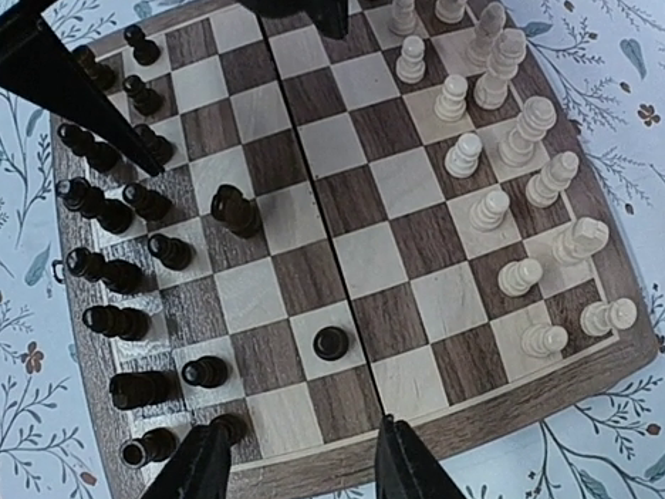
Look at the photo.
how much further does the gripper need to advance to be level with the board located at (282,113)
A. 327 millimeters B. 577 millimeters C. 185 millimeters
C
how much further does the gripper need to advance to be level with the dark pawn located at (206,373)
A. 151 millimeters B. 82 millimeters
B
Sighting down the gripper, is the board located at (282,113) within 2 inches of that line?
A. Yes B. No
A
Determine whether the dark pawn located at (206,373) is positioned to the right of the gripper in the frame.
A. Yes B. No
B
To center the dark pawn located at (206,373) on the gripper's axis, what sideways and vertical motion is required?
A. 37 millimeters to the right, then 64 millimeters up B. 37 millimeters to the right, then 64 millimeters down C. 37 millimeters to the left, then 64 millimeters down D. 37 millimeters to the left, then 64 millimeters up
C
